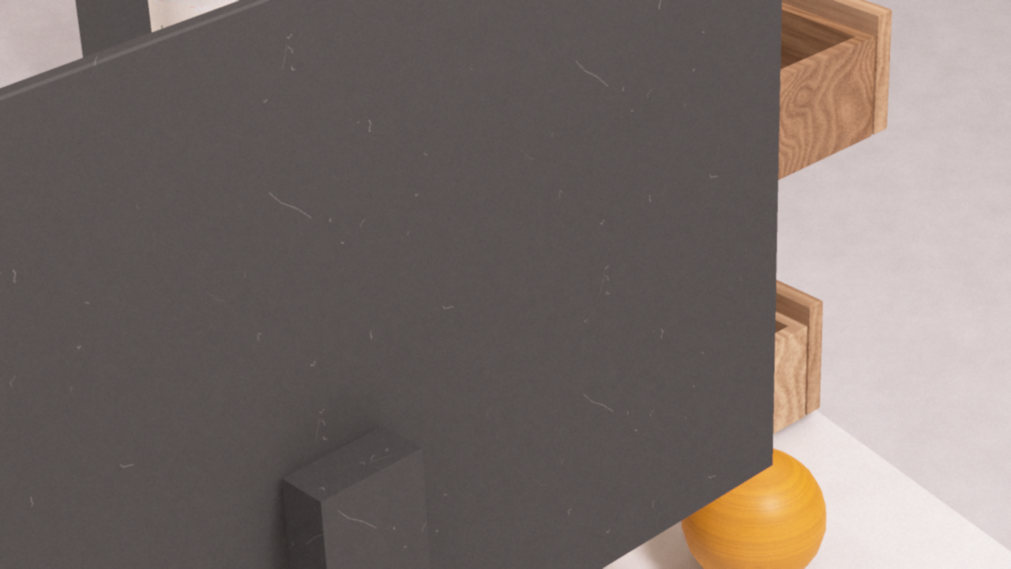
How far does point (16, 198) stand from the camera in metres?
0.86

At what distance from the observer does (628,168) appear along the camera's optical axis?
1.09 metres

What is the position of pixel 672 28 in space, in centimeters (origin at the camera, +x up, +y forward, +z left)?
(11.3, 108.0, -7.4)

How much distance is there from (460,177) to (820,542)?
446 mm

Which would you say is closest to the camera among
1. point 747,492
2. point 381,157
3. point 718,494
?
point 381,157

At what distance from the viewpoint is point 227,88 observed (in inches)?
35.88

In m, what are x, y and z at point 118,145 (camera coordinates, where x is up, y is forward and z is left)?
(0.050, 0.884, 0.140)

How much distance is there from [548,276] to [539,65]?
102 millimetres

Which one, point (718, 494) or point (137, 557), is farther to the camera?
point (718, 494)

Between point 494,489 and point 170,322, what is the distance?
0.22 metres

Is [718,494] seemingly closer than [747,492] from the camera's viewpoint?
Yes

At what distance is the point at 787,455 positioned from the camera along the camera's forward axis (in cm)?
138.1

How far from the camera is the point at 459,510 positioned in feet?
3.57

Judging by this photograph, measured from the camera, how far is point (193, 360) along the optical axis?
946mm

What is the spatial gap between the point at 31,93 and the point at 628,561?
2.150ft

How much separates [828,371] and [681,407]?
2.02m

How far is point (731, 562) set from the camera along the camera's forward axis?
135.6 cm

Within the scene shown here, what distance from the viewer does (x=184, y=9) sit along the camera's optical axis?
1.17 metres

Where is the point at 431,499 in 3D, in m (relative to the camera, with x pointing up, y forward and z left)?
(-0.095, 1.073, 0.032)

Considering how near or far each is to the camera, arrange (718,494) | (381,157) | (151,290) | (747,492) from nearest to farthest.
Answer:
(151,290) → (381,157) → (718,494) → (747,492)

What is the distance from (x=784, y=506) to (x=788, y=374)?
0.570ft

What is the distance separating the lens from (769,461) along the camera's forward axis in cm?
125.0

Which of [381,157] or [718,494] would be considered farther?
[718,494]
